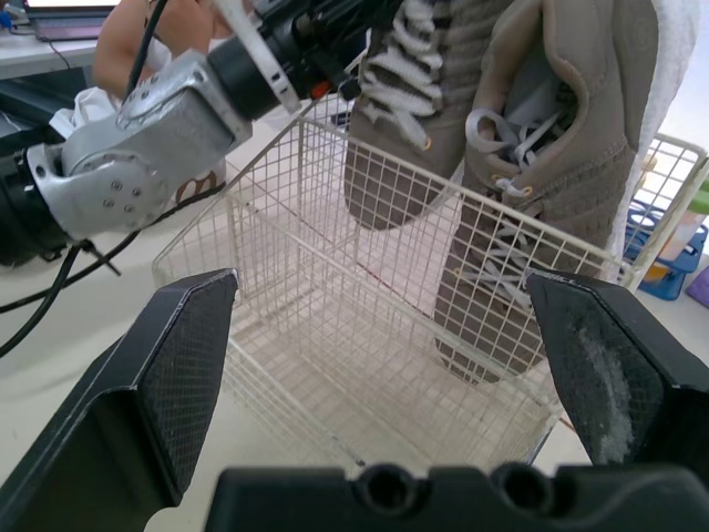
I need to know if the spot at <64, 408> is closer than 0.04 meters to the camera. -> no
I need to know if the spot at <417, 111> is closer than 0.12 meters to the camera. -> no
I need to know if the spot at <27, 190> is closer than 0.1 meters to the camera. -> no
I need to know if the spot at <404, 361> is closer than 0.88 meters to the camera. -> yes
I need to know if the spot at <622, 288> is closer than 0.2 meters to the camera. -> yes
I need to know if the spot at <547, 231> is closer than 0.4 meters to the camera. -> yes
